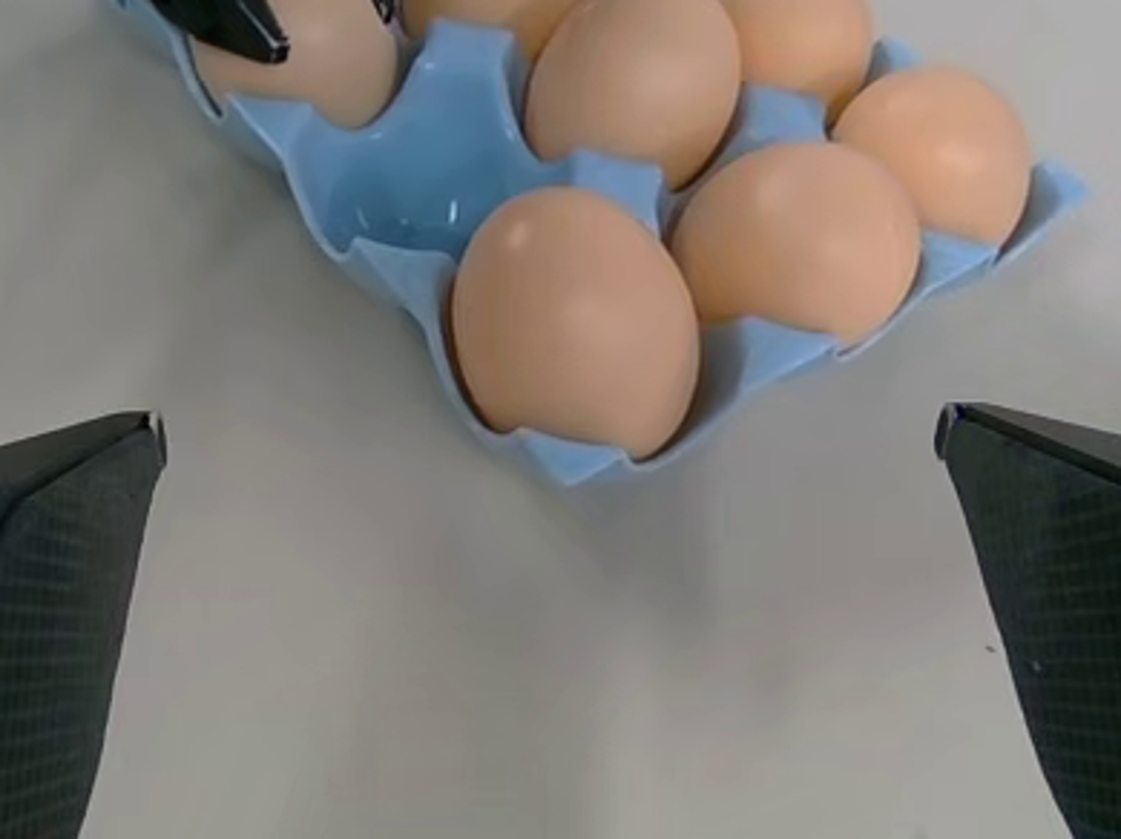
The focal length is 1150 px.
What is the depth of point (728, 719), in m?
0.18
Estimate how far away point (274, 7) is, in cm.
21.9
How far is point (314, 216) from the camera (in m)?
0.21
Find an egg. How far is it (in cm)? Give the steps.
Location: (570, 314)
Endpoints: (452, 291), (697, 341)
Apparent span = sqrt((697 - 452)^2 + (341 - 291)^2) = 250 px
True span: about 4.1 cm
Distance from the camera = focal length * true span / apparent span = 1150 * 4.1 / 250 = 18.9 cm
